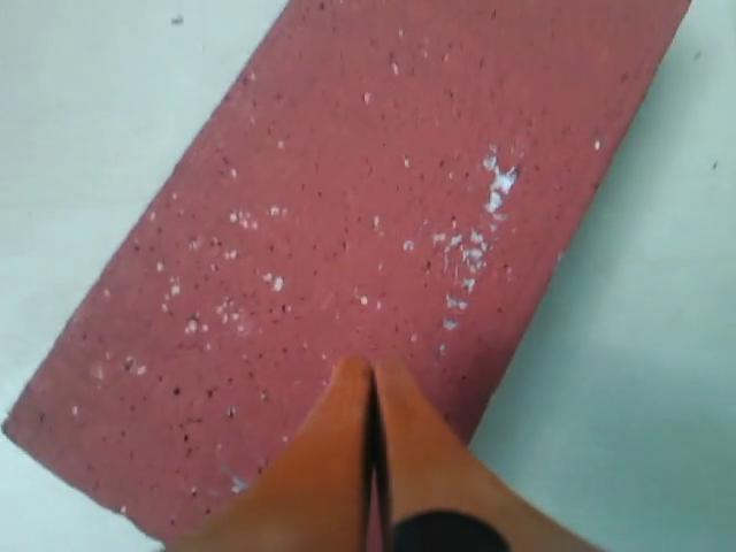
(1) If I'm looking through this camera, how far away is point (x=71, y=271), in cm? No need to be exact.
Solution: 22 cm.
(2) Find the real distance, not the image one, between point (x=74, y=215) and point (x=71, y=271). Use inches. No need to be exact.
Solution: 1 in.
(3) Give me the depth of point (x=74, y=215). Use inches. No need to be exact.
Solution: 9 in.
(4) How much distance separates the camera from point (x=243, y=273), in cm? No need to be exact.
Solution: 17 cm.
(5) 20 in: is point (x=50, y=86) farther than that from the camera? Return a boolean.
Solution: False
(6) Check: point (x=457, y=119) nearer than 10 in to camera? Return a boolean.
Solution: True
